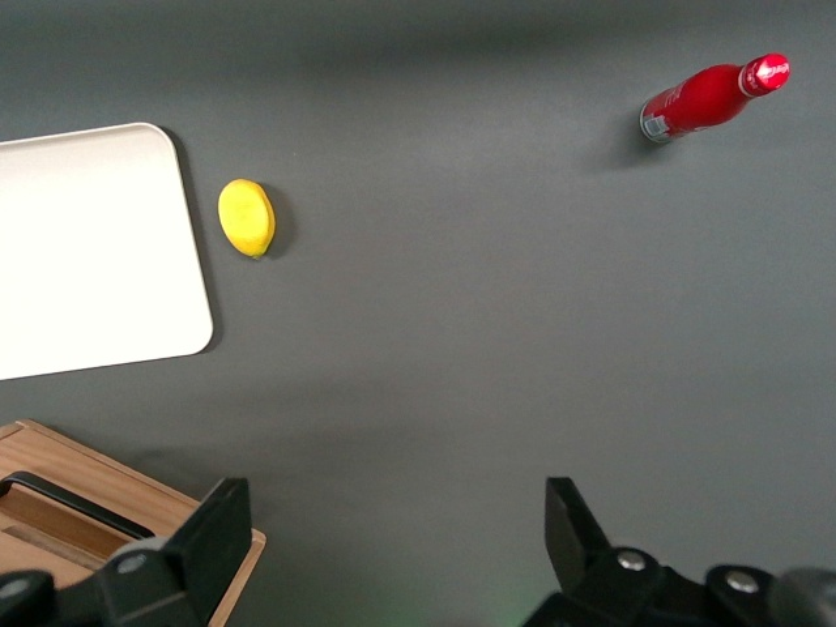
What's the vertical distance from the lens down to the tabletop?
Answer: About 0.599 m.
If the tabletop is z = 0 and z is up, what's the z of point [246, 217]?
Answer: About 0.042 m.
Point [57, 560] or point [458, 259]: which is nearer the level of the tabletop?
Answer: Point [458, 259].
